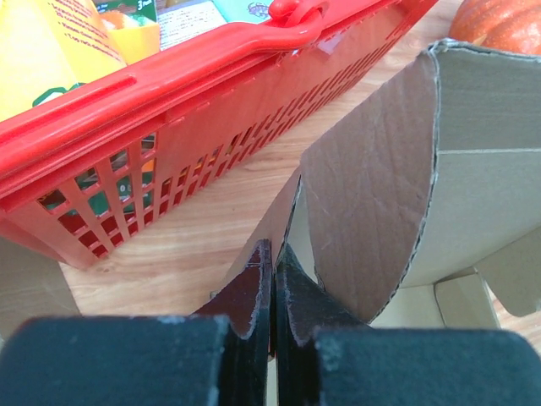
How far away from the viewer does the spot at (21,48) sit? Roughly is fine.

Around 16cm.

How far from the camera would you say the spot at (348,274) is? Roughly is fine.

Around 10cm.

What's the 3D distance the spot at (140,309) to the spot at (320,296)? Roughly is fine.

Around 25cm.

